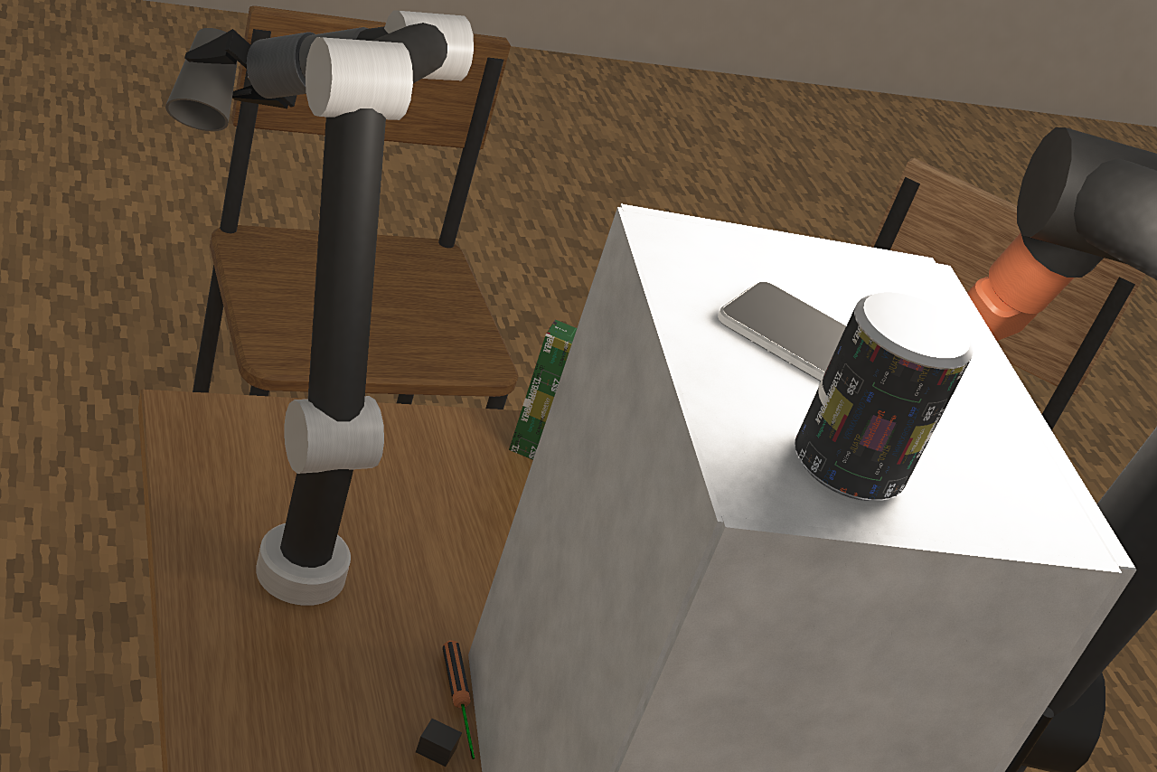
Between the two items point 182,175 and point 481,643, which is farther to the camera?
point 182,175

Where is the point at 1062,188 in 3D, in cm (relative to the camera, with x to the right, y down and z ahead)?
(43.7, -17.8, 139.1)

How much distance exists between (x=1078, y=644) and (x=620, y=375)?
357mm

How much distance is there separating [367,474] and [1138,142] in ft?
14.993

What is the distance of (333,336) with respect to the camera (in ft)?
4.289

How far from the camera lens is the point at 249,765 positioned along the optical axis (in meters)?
1.265

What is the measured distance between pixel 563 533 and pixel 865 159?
370.1cm

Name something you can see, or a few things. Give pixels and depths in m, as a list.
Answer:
- cup (203, 89): 1.606 m
- block (438, 742): 1.312 m

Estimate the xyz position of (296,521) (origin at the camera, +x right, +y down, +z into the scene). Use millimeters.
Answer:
(-255, 122, 1391)

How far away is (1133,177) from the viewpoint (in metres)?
1.309

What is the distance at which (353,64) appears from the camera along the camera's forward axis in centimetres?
123.4

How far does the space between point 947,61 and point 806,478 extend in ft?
14.856

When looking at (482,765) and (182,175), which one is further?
(182,175)

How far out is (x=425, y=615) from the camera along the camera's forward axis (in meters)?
1.459

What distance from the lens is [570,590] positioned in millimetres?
1145

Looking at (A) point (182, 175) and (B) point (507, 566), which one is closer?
(B) point (507, 566)

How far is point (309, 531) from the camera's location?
54.76 inches

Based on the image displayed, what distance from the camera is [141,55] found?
394.1cm
